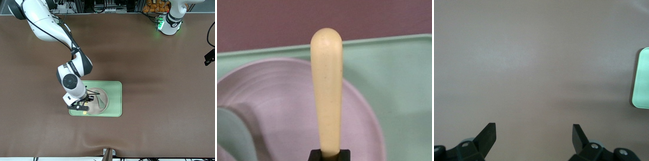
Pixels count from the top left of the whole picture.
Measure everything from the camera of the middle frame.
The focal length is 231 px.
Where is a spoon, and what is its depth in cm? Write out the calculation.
Position in the image: (230, 136)
Edge pixels: (229, 153), (250, 134)
Size in the image = √((250 − 229)² + (153 − 134)²) = 28 px
Actual size ≈ 2.8 cm
Depth = focal length × actual size ÷ size in the image = 231 × 2.8 ÷ 28 = 23.1 cm
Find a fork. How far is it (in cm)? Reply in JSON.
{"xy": [326, 89], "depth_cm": 12.7}
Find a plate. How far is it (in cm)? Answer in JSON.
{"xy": [356, 112], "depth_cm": 23.9}
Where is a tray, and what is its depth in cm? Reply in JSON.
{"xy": [421, 112], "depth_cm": 23.8}
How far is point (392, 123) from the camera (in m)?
0.240
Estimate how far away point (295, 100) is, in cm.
23.9
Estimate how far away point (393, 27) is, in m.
0.234
